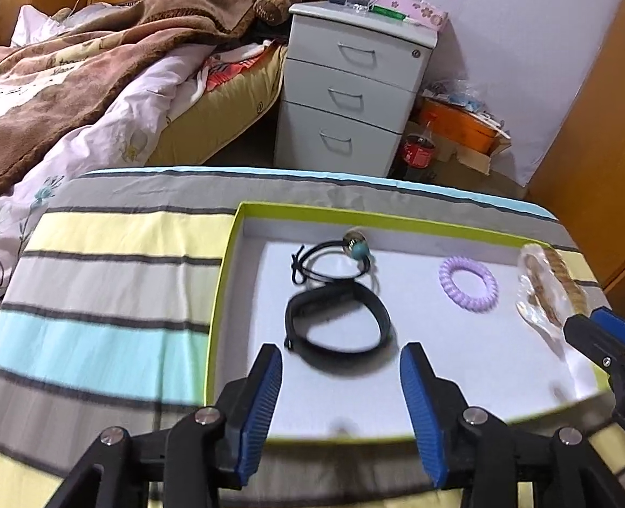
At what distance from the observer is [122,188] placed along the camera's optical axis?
0.264 metres

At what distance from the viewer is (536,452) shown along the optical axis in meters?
0.059

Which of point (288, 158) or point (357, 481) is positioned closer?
point (357, 481)

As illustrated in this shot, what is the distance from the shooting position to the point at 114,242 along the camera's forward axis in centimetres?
22.4

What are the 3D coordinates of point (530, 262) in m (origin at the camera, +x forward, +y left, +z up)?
(0.238, -0.184, -0.006)

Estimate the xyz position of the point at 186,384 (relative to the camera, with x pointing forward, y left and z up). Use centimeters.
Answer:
(16.7, 7.2, -7.2)

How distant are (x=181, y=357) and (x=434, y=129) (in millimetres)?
1117

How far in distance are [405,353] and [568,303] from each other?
0.565 feet

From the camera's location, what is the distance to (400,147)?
40.94 inches

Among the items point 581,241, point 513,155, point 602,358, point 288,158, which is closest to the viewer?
point 602,358

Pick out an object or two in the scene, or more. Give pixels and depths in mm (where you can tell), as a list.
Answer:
- striped cloth worktop [113, 294]: 196 mm
- smooth black wristband [337, 327]: 205 mm
- shallow green-rimmed tray [226, 273]: 194 mm
- ridged lilac coil hair tie [468, 283]

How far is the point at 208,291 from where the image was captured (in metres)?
0.209

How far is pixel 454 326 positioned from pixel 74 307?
268mm

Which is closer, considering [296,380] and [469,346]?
[296,380]

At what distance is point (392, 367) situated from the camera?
190 millimetres

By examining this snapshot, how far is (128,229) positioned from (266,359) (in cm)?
19.0

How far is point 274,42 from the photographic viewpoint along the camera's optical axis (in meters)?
0.855

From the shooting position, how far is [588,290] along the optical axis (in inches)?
10.63
